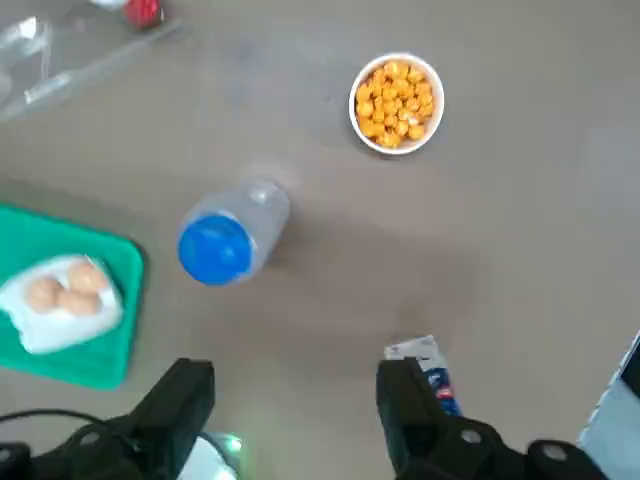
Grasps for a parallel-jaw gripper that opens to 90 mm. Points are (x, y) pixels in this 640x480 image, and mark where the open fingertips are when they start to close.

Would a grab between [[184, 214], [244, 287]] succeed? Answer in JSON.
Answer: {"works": true}

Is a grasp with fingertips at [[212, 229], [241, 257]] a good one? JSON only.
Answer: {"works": false, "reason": "too_narrow"}

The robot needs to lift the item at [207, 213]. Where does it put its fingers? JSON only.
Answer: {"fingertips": [[190, 209], [261, 276]]}

